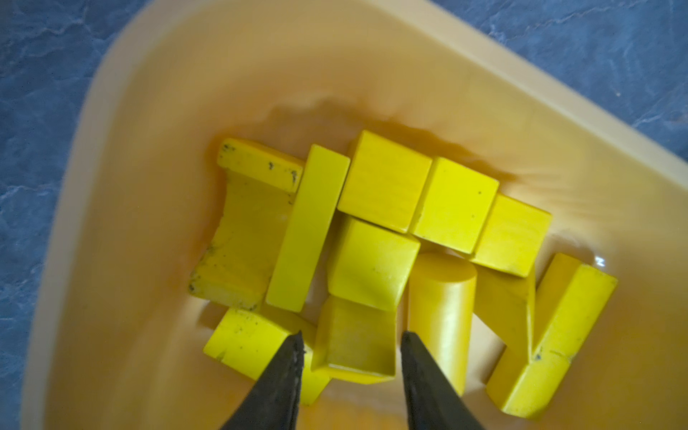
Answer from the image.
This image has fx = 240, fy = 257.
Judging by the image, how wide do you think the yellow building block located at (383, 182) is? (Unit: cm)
2.9 centimeters
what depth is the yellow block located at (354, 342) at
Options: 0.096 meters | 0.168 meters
0.096 meters
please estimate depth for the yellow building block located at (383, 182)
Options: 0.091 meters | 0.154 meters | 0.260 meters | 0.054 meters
0.091 meters
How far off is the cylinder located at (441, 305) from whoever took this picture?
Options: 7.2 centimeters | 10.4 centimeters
10.4 centimeters
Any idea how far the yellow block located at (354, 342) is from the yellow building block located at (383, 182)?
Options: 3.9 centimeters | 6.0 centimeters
6.0 centimeters
